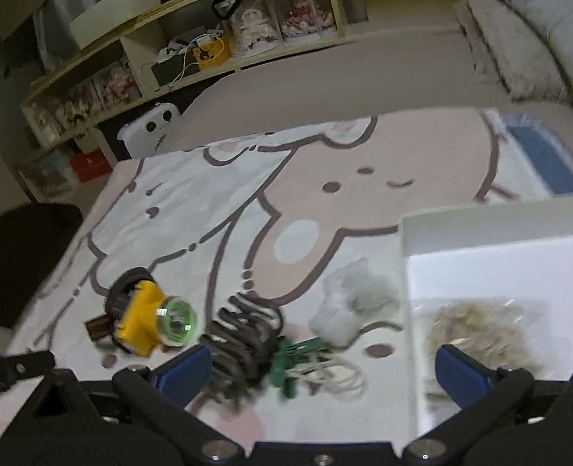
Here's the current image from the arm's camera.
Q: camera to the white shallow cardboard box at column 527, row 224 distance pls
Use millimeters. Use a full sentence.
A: By my estimate, the white shallow cardboard box at column 527, row 224 is 281 mm from the camera.
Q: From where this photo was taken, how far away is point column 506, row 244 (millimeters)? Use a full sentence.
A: From where the picture was taken, point column 506, row 244 is about 297 mm away.
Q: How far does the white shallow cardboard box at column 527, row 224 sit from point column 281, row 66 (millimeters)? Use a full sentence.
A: The distance separating point column 281, row 66 and the white shallow cardboard box at column 527, row 224 is roughly 826 mm.
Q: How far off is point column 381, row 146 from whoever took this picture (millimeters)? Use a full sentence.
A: The depth of point column 381, row 146 is 481 mm.
